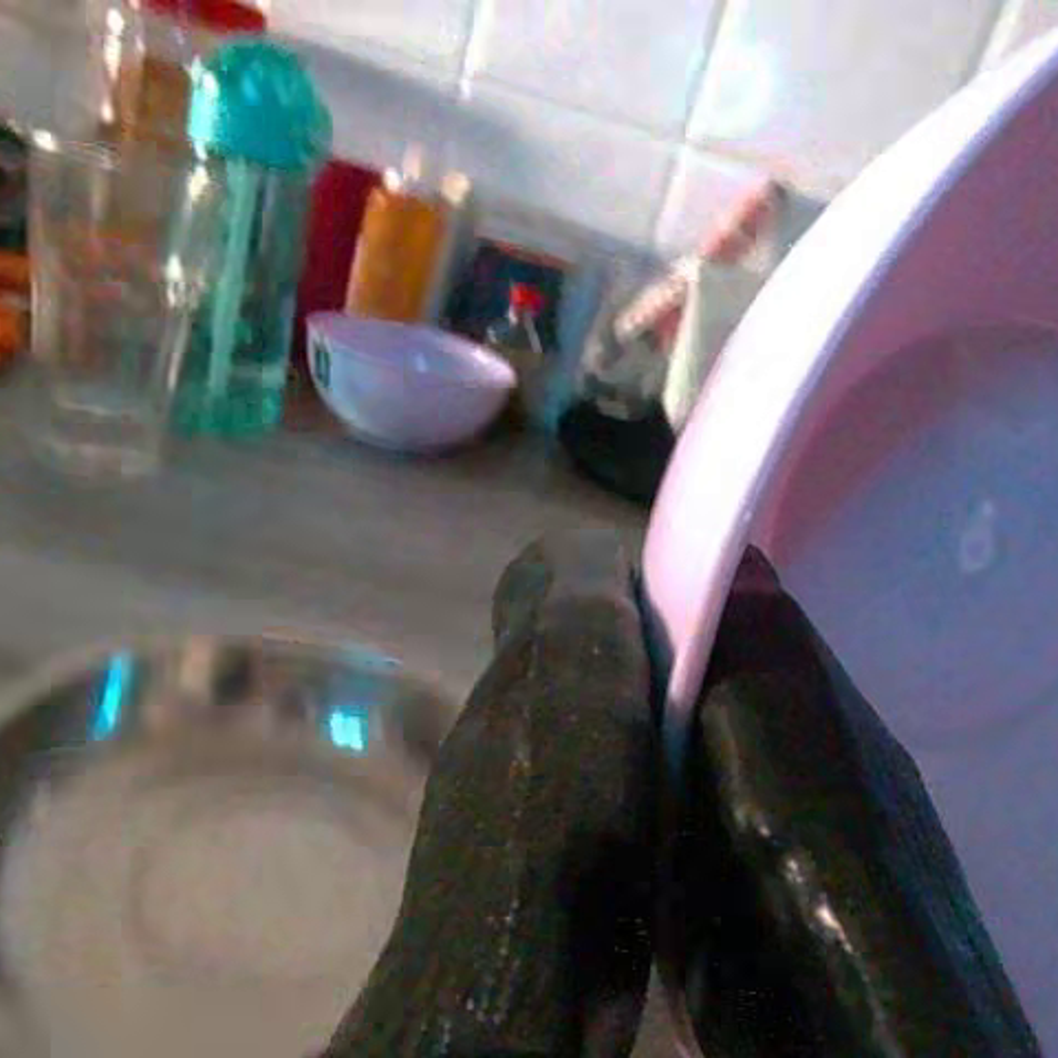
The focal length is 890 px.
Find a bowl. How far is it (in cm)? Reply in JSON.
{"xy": [360, 364], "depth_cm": 54.9}
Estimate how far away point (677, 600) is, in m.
0.070
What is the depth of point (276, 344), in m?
0.514
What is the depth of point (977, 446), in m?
0.128
